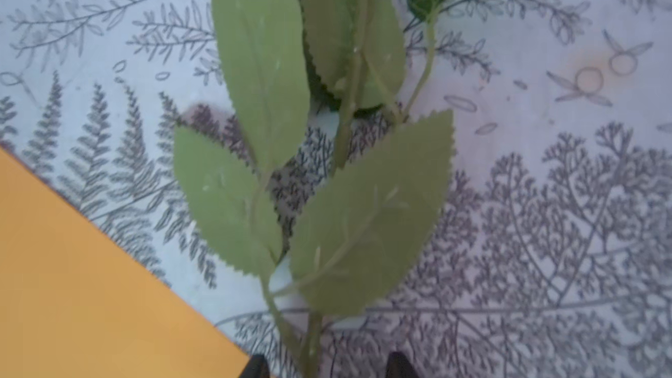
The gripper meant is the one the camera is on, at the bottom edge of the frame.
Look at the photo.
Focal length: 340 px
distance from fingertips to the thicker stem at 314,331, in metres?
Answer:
0.012
